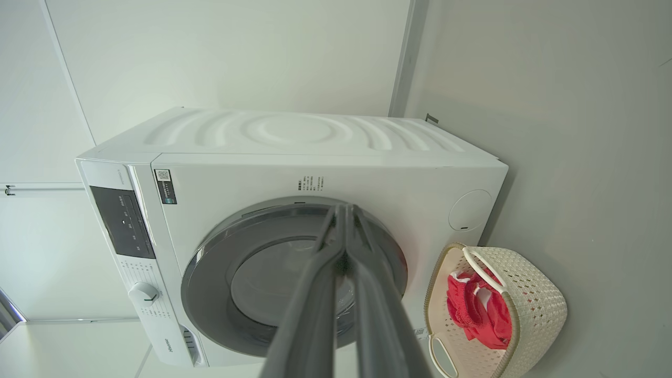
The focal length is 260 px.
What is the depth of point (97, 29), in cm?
72.5
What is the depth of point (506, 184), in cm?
57.6
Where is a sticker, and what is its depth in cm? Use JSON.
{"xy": [164, 182], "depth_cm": 41.9}
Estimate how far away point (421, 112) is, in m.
0.977
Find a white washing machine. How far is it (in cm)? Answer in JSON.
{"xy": [216, 184], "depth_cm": 43.2}
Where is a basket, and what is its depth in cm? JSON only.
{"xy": [533, 297], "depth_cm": 40.8}
